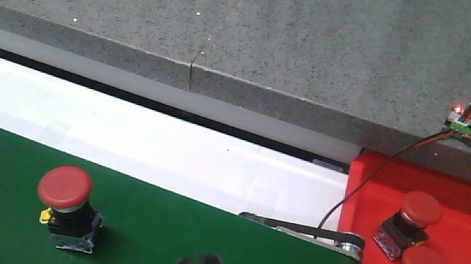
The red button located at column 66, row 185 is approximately 36 mm in width.
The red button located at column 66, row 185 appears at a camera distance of 300 mm.
